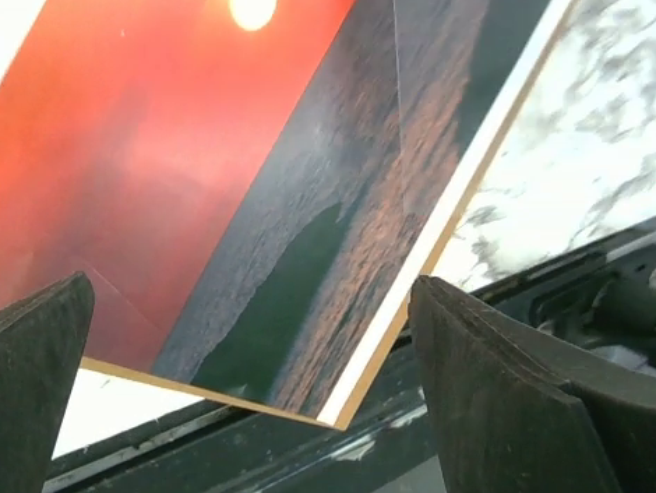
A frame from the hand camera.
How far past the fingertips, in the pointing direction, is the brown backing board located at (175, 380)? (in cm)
For the fingertips to be even with the brown backing board located at (175, 380), the arm must advance 4.9 cm.
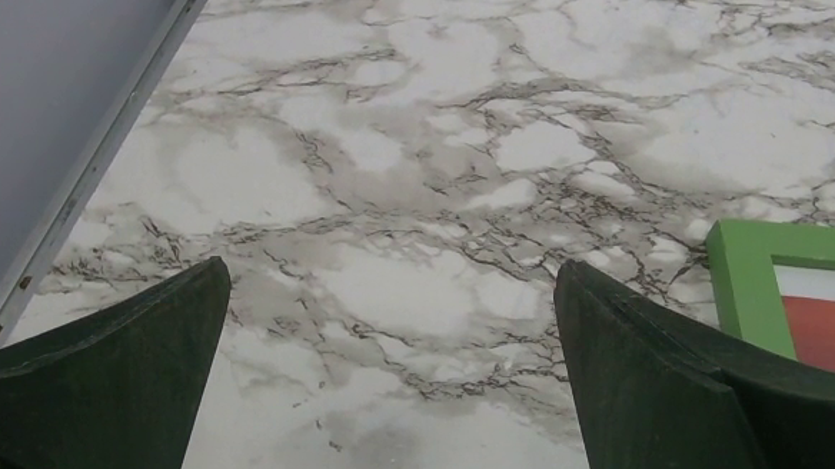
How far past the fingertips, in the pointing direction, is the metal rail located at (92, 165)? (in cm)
For the fingertips to be even with the metal rail located at (92, 165), the arm must advance 17.5 cm.
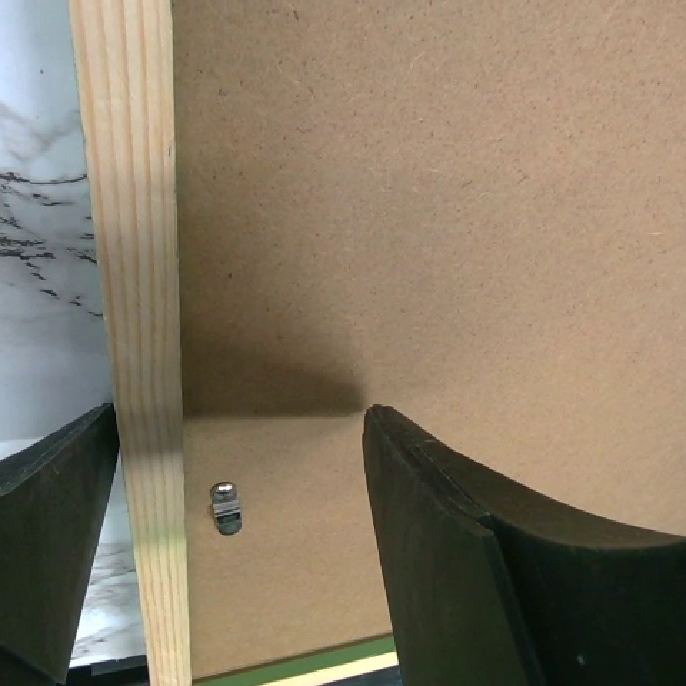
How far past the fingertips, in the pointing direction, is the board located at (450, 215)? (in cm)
For the fingertips to be even with the board, the arm must advance 2.8 cm.
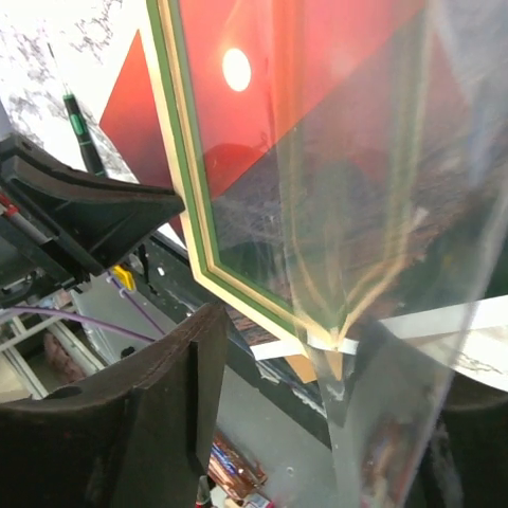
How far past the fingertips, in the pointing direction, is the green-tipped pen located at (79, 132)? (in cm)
For the fingertips to be even with the green-tipped pen located at (79, 132), the arm must advance 31.1 cm.
